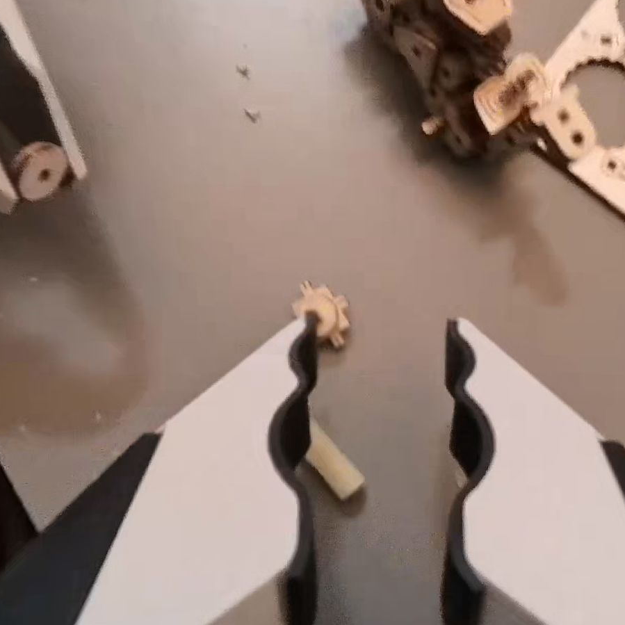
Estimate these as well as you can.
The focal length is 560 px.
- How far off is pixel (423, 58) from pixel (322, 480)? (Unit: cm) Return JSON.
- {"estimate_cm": 13.0}
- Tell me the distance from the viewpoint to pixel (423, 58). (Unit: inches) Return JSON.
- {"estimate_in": 6.7}
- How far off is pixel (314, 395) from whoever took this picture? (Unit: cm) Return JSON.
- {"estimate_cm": 17.7}
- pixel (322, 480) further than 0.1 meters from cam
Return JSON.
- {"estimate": true}
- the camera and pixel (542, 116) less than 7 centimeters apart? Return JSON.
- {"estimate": false}
